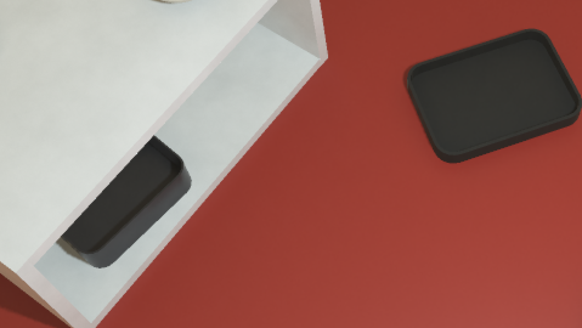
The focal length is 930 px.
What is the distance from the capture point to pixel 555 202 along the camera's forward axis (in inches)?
40.27

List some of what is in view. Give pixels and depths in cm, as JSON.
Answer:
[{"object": "tray", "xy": [493, 95], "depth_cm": 109.2}]

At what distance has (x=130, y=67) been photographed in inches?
36.73

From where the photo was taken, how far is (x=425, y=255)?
3.325 ft

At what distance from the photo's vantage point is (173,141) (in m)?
1.10

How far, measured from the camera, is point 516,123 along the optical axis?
107.1 centimetres

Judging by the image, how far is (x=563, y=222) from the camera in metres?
1.01

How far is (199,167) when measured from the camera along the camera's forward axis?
1081 mm

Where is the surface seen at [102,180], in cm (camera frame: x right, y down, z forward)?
(-17.2, 1.5, 88.1)

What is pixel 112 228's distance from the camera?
3.462 ft
